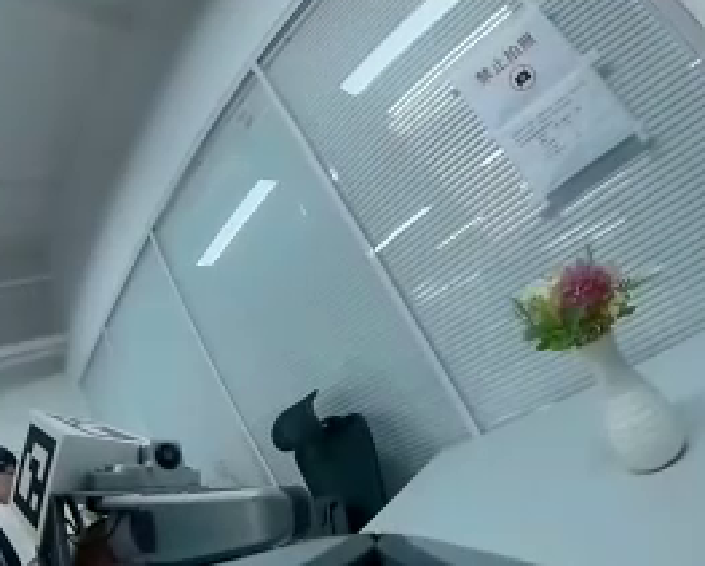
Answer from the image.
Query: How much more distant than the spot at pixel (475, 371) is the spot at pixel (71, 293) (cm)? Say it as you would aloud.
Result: one hundred ninety centimetres
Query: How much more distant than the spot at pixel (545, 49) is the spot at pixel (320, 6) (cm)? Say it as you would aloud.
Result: forty-three centimetres
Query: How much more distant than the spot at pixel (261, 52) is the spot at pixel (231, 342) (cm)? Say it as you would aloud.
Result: thirty-two centimetres
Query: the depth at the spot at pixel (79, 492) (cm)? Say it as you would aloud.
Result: nineteen centimetres
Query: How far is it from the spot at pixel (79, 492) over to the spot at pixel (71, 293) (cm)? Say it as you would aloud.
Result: three hundred sixty-four centimetres
